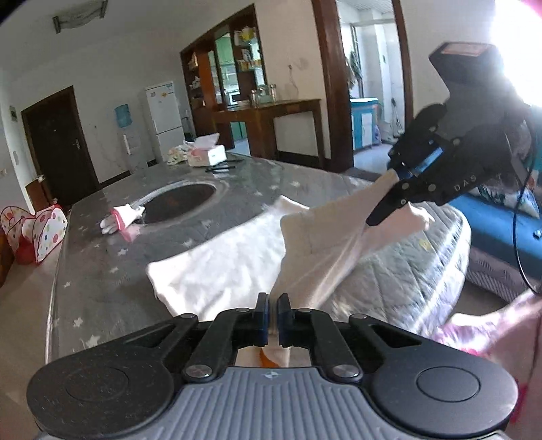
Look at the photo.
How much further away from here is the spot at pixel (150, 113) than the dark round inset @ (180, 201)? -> Relative to the dark round inset @ (180, 201), the spot at pixel (150, 113) is further back by 276.9 cm.
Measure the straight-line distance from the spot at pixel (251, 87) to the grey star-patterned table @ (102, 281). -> The grey star-patterned table @ (102, 281) lies at a distance from the spot at pixel (251, 87) of about 337.1 cm.
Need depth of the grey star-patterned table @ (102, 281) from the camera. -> The z-distance from the camera to the grey star-patterned table @ (102, 281) is 36.4 cm.
